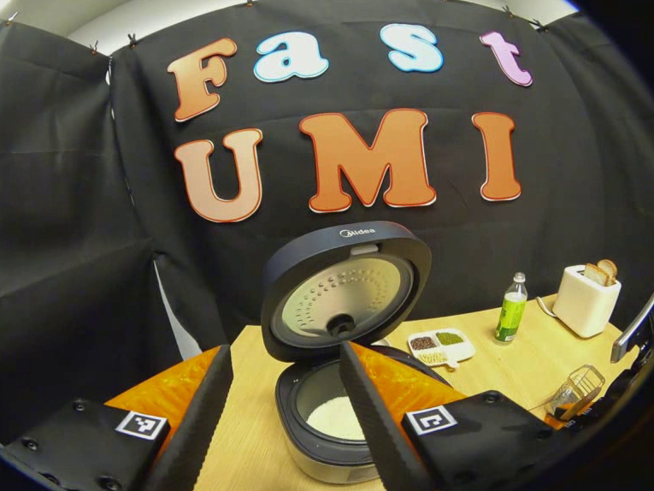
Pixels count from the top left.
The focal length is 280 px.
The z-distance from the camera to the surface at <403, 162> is 712 mm.
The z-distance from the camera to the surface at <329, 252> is 270 mm.
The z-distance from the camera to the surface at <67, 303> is 481 mm.
